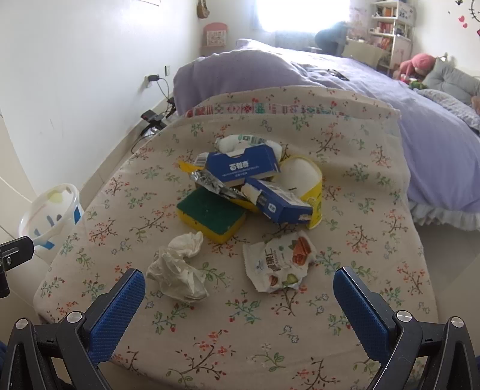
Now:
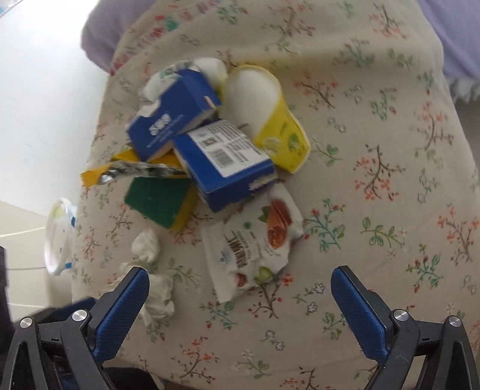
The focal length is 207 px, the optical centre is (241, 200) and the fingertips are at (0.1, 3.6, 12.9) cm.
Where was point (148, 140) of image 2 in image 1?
[225, 171]
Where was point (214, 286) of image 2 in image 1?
[252, 282]
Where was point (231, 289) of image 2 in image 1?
[266, 285]
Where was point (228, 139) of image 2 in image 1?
[284, 191]
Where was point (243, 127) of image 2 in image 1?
[293, 189]
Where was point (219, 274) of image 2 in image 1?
[254, 276]
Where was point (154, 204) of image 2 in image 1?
[211, 216]
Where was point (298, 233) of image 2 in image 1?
[314, 259]
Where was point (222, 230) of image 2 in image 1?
[263, 247]
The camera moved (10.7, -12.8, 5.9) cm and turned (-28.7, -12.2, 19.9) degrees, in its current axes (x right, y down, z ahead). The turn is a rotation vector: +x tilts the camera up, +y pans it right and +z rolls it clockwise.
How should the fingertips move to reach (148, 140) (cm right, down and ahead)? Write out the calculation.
In image 1: (225, 171)
Lens distortion: too large to triangulate
Estimated depth ≈ 19.4 cm
Right of the camera ≈ -9.7 cm
Down from the camera ≈ -6.2 cm
Offset = (right, down, depth) - fingertips = (-9.7, -6.2, 19.4) - (0.1, 3.6, 12.9) = (-9.8, -9.8, 6.5) cm
Between the fingers? no
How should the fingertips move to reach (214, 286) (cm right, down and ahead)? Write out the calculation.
In image 1: (252, 282)
Lens distortion: small
Corrected for the turn = (252, 282) rotated by (28.7, 12.2, -19.9) degrees = (305, 161)
Shift in y = 161 - 286 = -125 px
Pixels from centre = 161 - 200 = -39 px
Depth = (focal length * move down - pixels from centre * move ahead) / shift = (207 * (-12.8) - (-39) * 5.9) / (-125) = (-2649.6 - (-230.1)) / (-125) = -2419.5 / (-125) = 19.4 cm
Right of the camera ≈ -2.6 cm
Down from the camera ≈ 8.7 cm
Offset = (right, down, depth) - fingertips = (-2.6, 8.7, 19.4) - (0.1, 3.6, 12.9) = (-2.7, 5.1, 6.5) cm
Between the fingers? no
